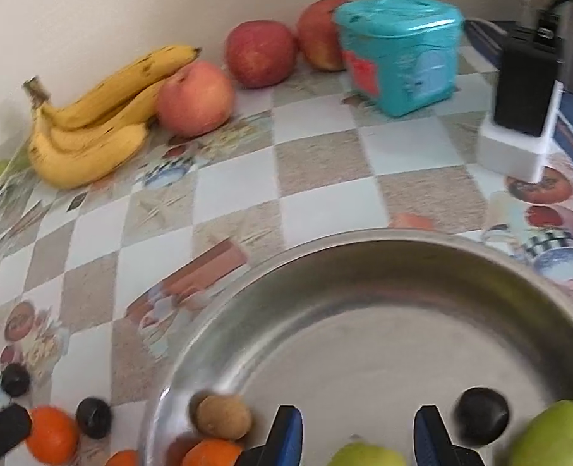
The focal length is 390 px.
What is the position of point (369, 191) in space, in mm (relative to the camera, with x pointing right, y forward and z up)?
(53, 252, 28)

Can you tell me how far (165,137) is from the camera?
376mm

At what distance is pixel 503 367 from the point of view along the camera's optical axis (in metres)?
0.160

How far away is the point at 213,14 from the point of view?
1.285 feet

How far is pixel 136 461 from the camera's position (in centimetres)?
15.5

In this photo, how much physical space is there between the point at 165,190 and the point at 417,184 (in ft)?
0.649

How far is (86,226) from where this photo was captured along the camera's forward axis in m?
0.324

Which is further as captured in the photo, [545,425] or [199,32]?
[199,32]

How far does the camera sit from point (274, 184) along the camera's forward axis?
27.9cm

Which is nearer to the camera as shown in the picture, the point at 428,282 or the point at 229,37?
the point at 428,282

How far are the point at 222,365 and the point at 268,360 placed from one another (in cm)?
2.5

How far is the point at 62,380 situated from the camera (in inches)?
9.33

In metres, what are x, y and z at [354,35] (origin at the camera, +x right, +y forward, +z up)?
(0.043, 0.260, 0.149)

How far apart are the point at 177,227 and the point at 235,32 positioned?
0.212m

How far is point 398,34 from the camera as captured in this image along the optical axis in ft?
0.772

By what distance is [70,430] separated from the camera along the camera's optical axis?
0.196 meters

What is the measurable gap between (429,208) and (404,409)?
12.5 centimetres

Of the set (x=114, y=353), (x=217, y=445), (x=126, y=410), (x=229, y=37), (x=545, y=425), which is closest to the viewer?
(x=545, y=425)

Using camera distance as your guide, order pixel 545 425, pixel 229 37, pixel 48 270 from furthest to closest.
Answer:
pixel 229 37 > pixel 48 270 > pixel 545 425

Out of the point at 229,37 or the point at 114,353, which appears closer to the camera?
the point at 114,353

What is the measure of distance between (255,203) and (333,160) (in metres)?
0.064

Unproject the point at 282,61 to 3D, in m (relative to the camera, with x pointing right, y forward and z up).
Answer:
(-0.010, 0.356, 0.169)

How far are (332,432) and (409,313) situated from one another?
0.073 meters
